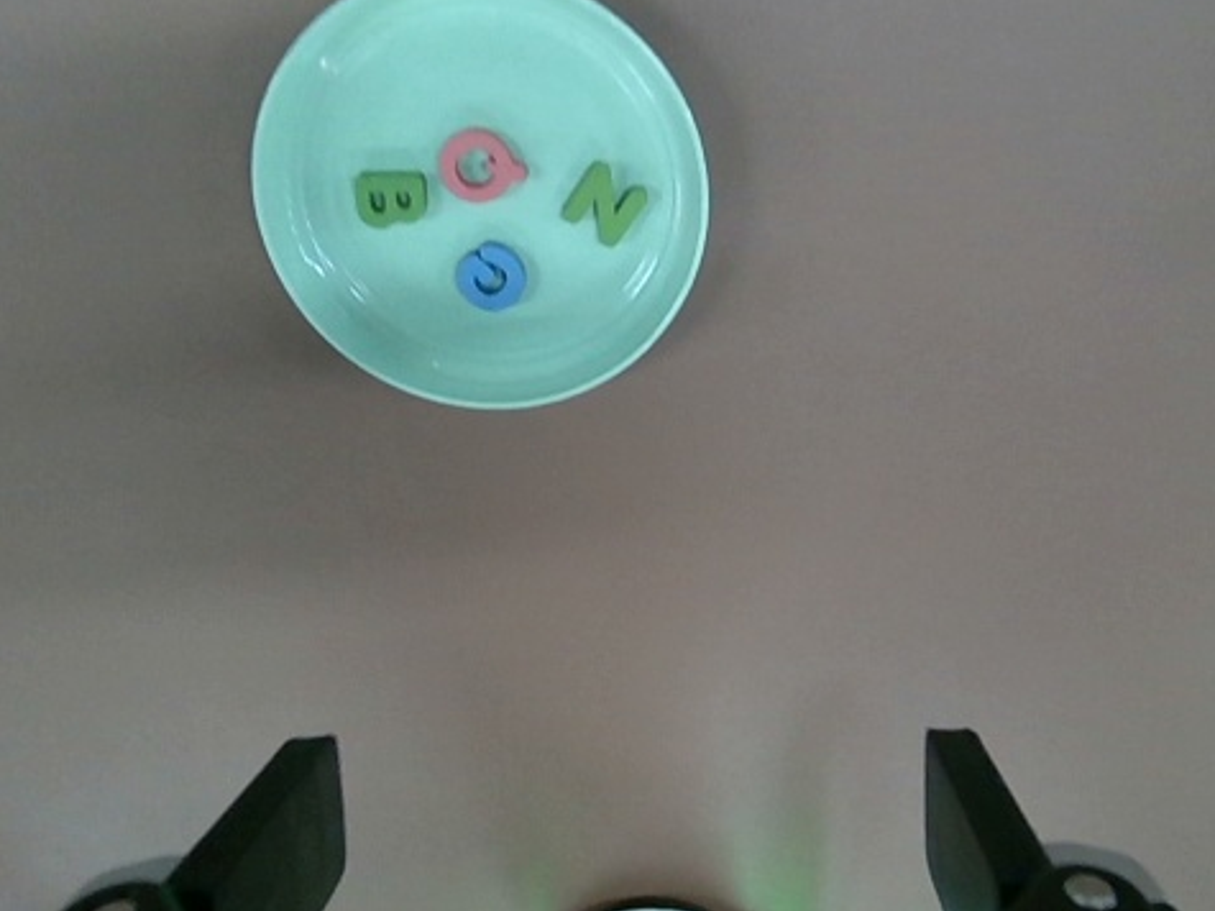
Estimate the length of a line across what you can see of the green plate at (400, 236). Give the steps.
Real size ≈ 19.7 cm
Opposite edges: (254, 186), (707, 186)
Apparent size = 707 − 254 = 453 px
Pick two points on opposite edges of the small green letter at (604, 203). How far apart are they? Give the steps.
Real size ≈ 3.0 cm
Opposite edges: (576, 185), (632, 221)
Apparent size = √((632 − 576)² + (221 − 185)²) = 67 px
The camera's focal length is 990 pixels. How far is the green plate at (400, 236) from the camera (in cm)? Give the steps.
Distance = focal length × real size ÷ apparent size = 990 × 19.7 ÷ 453 = 43.1 cm
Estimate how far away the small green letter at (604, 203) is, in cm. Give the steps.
Distance = focal length × real size ÷ apparent size = 990 × 3.0 ÷ 67 = 44.3 cm
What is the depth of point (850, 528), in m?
0.548
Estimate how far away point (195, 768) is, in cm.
59.7
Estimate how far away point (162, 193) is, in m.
0.450
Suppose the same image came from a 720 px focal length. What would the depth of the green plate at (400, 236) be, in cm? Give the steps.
Distance = focal length × real size ÷ apparent size = 720 × 19.7 ÷ 453 = 31.3 cm
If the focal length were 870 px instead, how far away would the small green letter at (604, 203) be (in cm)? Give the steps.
Distance = focal length × real size ÷ apparent size = 870 × 3.0 ÷ 67 = 39.0 cm
